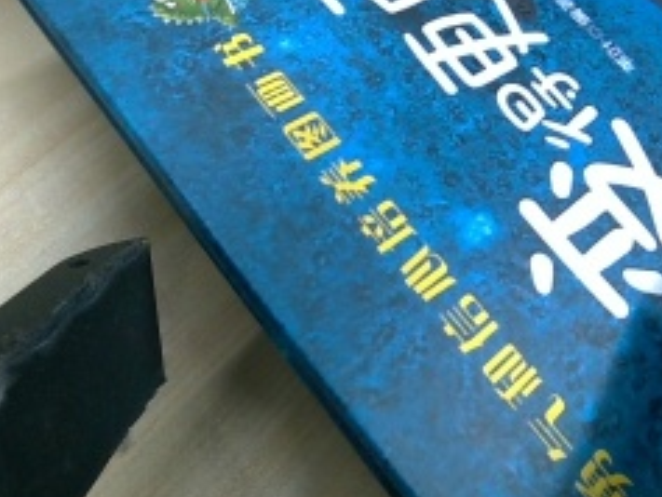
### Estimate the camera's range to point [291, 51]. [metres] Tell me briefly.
About 0.095m.

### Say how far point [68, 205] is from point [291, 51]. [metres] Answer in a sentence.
It's about 0.064m.

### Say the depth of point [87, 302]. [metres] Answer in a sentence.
I'd estimate 0.071m.

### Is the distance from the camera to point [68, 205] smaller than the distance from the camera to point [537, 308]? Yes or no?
No

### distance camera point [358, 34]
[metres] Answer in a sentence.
It's about 0.099m away.

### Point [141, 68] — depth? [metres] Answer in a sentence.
It's roughly 0.088m from the lens.

